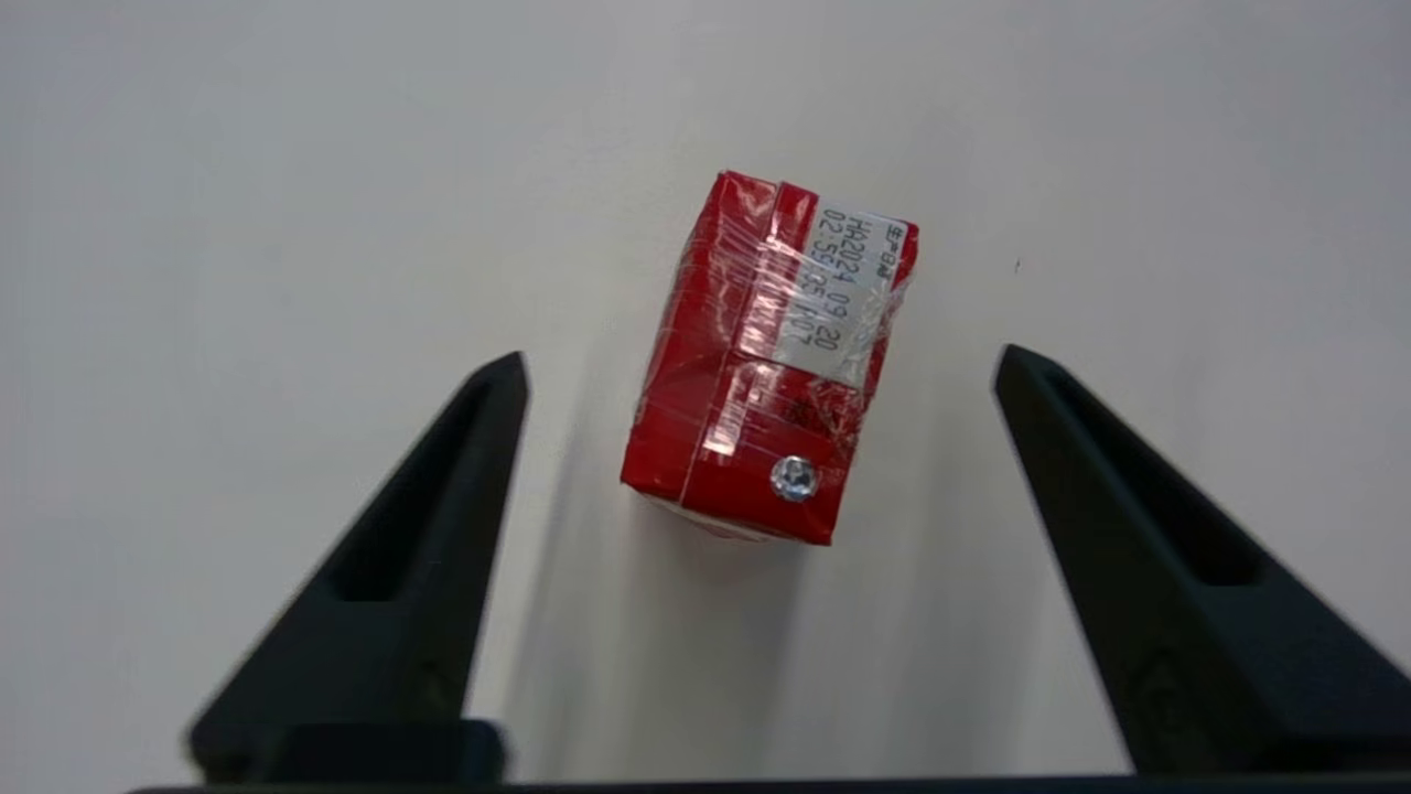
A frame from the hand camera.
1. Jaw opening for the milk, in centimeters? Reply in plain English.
About 3.1 centimetres.
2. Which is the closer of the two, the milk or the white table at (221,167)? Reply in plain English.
The milk is closest.
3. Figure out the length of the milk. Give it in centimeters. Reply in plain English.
Best guess, 4.9 centimetres.
